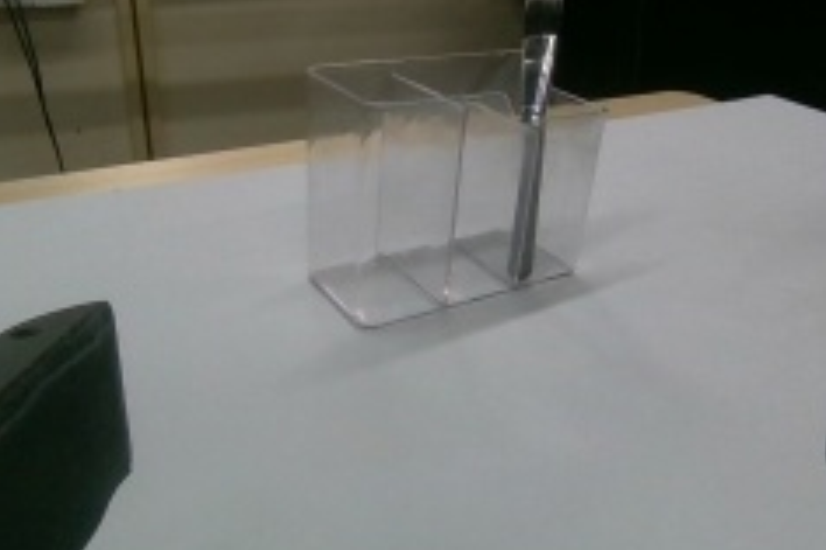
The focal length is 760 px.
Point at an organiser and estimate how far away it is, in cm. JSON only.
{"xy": [414, 117], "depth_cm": 29.1}
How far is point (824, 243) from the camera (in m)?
0.44
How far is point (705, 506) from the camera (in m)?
0.25
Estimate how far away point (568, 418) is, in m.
0.29
